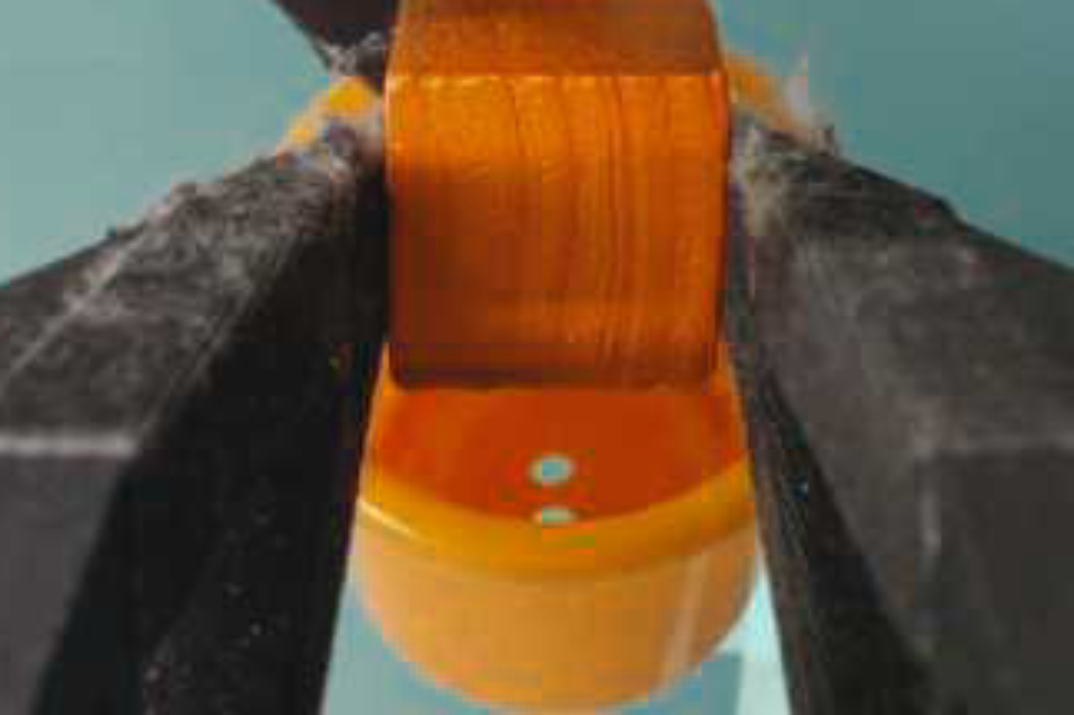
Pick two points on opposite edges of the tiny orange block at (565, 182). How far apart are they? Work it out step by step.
Physical span ≈ 2.2 cm
Edges: (390, 182), (723, 182)
Apparent span = 723 - 390 = 333 px
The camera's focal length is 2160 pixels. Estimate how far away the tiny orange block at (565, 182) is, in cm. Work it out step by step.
Depth = focal length × physical span / apparent span = 2160 × 2.2 / 333 = 14.3 cm
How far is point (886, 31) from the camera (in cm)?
34.8
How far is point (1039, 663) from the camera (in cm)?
7.9
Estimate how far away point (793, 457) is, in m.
0.12
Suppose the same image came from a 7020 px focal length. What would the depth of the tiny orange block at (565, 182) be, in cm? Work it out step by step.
Depth = focal length × physical span / apparent span = 7020 × 2.2 / 333 = 46.4 cm
